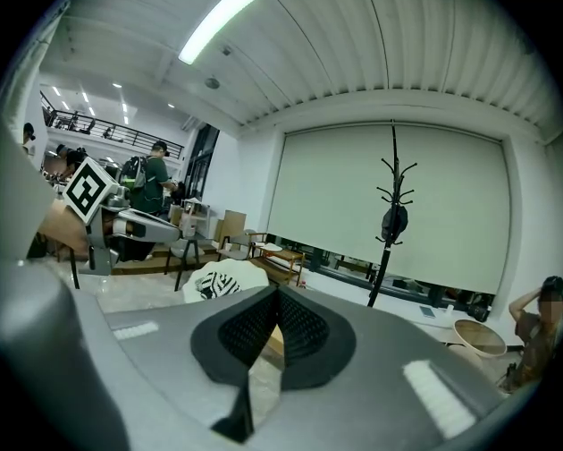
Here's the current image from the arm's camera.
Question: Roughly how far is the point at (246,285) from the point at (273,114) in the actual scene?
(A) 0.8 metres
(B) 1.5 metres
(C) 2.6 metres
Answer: C

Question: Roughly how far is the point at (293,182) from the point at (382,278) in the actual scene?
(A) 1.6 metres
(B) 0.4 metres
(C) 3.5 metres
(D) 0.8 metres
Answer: A

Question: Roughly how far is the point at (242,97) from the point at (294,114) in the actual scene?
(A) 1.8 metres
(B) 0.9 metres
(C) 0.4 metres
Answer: B

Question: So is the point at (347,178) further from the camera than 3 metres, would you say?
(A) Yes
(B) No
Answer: B

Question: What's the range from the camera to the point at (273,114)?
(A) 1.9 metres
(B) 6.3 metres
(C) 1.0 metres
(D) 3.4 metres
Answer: A

